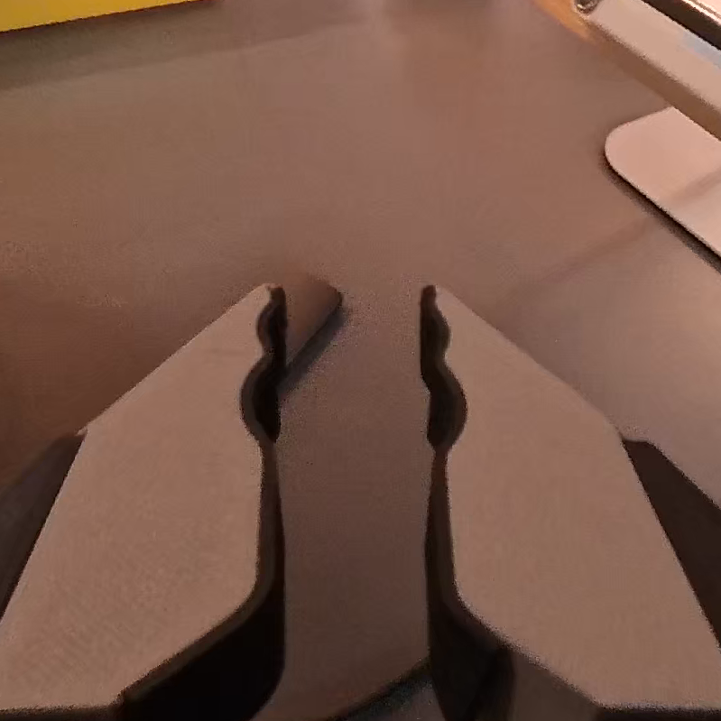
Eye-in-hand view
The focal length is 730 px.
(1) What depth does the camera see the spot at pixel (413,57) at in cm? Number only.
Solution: 40.5
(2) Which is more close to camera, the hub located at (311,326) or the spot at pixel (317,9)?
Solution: hub located at (311,326)
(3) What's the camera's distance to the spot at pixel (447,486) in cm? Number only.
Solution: 8.7
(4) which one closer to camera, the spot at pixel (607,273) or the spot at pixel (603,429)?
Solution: spot at pixel (603,429)
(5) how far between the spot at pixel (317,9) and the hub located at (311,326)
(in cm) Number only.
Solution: 25.1
